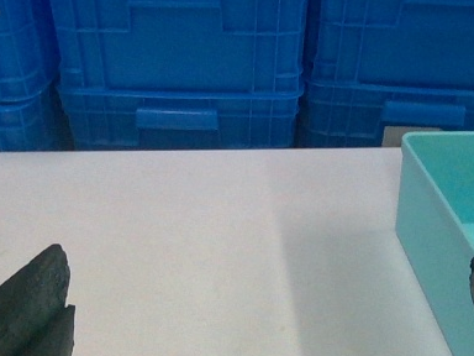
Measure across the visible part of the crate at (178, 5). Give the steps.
Physical size ≈ 29.0 cm
Opposite edges: (52, 5), (305, 5)
Size in the image = 305 − 52 = 253 px
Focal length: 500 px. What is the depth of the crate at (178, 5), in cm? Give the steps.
Distance = focal length × physical size ÷ size in the image = 500 × 29.0 ÷ 253 = 57.3 cm
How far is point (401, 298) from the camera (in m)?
0.406
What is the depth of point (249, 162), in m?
0.582
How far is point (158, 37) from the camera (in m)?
0.589
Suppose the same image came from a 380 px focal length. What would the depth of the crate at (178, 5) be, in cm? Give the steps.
Distance = focal length × physical size ÷ size in the image = 380 × 29.0 ÷ 253 = 43.6 cm
